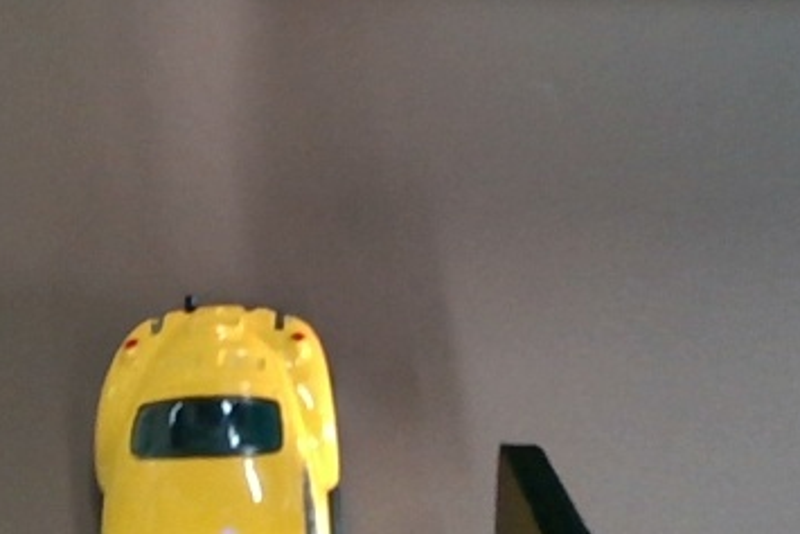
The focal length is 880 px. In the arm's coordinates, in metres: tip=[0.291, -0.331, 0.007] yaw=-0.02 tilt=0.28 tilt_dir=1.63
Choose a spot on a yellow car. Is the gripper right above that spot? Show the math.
Yellow car: pixel (219, 469)
Spot straight below the gripper: (249, 463)
Gap right in the picture ≈ -0.004 m
Gap up in the picture ≈ 0.001 m
Picture right, in the arm's axes = (cos(yaw), sin(yaw)) = (cos(-0.02), sin(-0.02)) = (1.000, -0.020)
Picture up, in the arm's axes = (-sin(yaw), cos(yaw)) = (0.020, 1.000)
Move = gap right * picture right + gap up * picture up = -0.004 * (1.000, -0.020) + 0.001 * (0.020, 1.000) = (-0.004, 0.001) m
Goal = tip + move = (0.291, -0.331) + (-0.004, 0.001) = (0.287, -0.330) m
Length of the move = sqrt((-0.004)^2 + 0.001^2) = 0.004 m
Lined up (within 0.02 m)? 0.004 < 0.02, so yes
